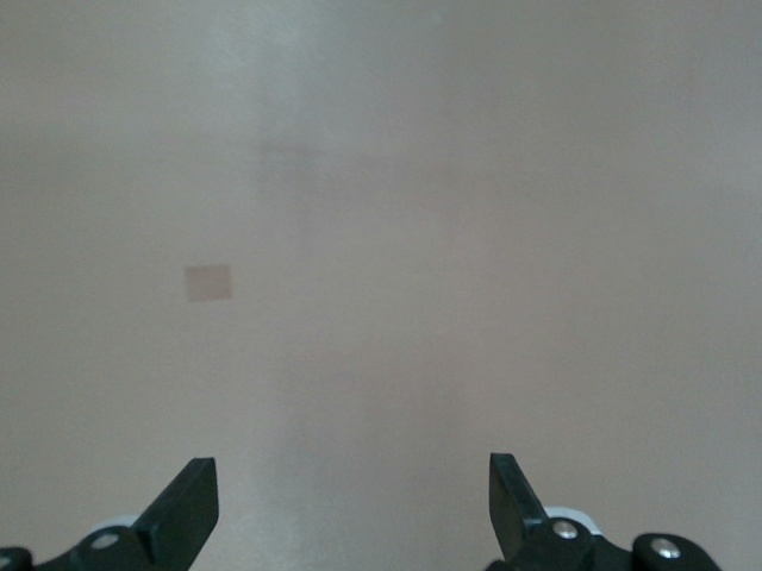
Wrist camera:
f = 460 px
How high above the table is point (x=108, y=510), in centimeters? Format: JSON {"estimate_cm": 0.0}
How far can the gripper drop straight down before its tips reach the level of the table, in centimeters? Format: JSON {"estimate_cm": 16.1}
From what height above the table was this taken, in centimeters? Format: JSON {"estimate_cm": 32.3}
